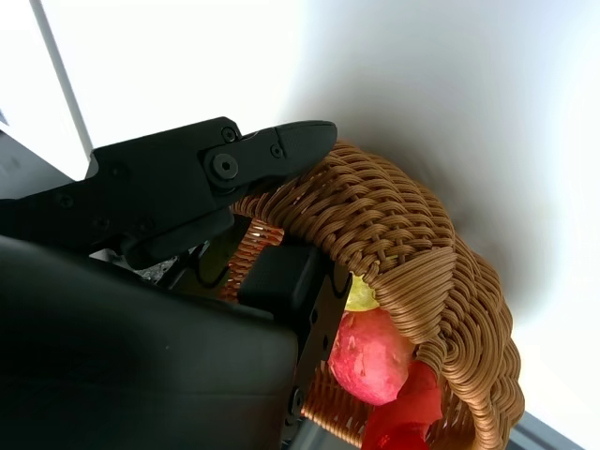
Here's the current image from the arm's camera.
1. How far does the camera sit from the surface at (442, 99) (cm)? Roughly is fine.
Around 17 cm
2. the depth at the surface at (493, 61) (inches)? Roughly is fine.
Around 6 in
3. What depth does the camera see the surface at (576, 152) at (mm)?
Around 154 mm
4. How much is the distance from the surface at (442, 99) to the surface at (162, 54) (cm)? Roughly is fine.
Around 18 cm
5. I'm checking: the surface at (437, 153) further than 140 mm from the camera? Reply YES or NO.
YES
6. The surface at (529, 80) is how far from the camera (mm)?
Around 145 mm
